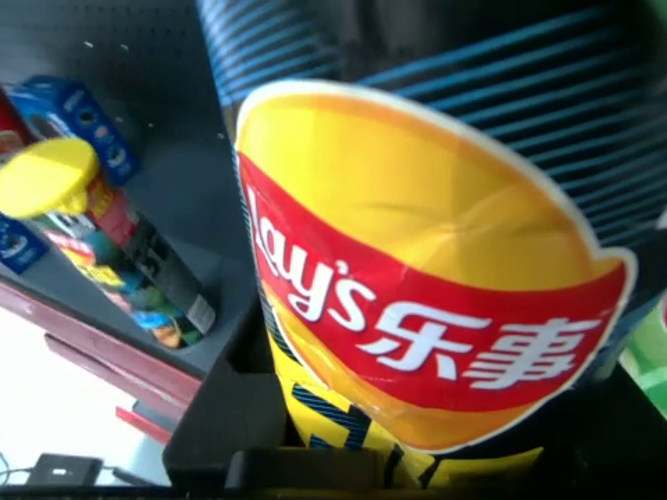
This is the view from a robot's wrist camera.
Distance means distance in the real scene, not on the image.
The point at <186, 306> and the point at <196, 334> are 1.5 inches apart.
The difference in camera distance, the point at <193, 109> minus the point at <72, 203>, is 13.5 inches.
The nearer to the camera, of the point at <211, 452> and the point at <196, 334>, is the point at <211, 452>.
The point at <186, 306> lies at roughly 16.5 inches from the camera.
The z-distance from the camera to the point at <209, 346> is 18.0 inches.
